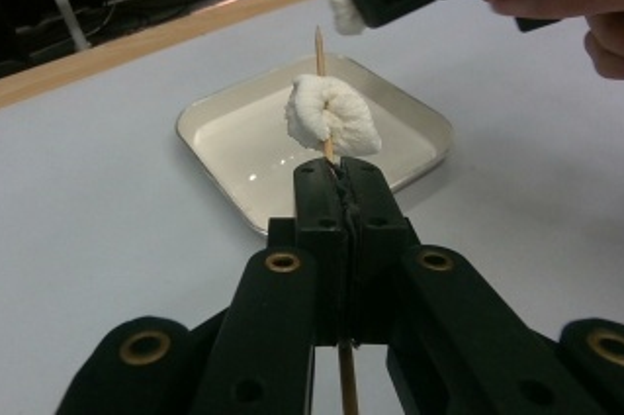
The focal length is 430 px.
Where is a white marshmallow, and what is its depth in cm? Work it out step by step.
Location: (329, 114)
Edge pixels: (333, 77), (333, 155)
Size in pixels = 155 − 77 = 78 px
Physical size ≈ 1.9 cm
Depth = focal length × physical size / size in pixels = 430 × 1.9 / 78 = 10.5 cm
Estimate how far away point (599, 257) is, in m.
0.225
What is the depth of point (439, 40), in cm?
39.0
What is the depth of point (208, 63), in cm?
38.9
